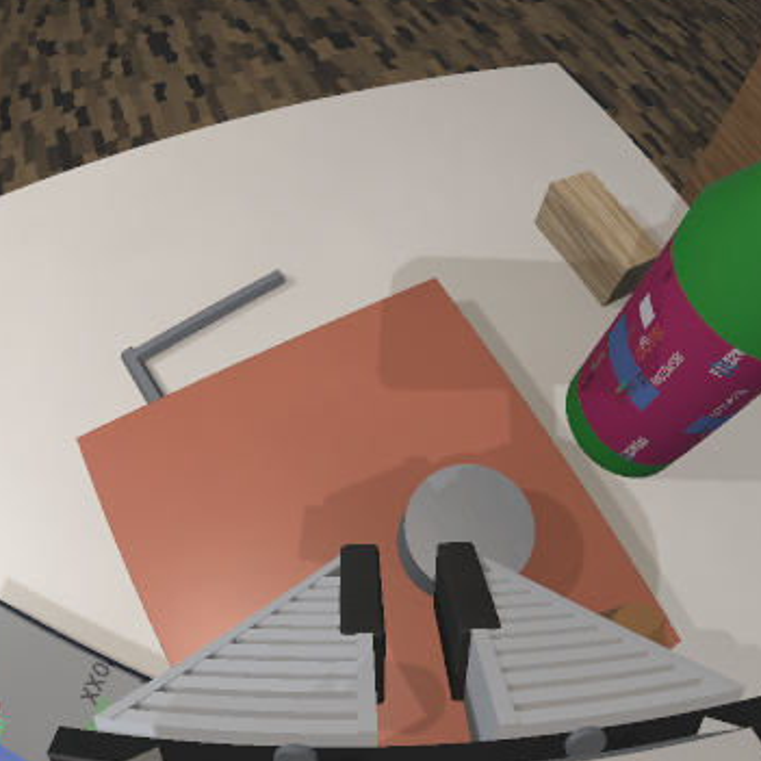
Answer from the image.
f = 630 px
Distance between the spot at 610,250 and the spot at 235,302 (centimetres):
16
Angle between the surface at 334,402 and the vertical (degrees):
90
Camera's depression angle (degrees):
62
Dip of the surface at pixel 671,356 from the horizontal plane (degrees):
90
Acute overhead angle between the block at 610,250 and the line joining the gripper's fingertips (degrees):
62
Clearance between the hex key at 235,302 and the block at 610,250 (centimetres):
13
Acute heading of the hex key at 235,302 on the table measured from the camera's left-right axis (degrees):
37
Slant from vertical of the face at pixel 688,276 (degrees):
0
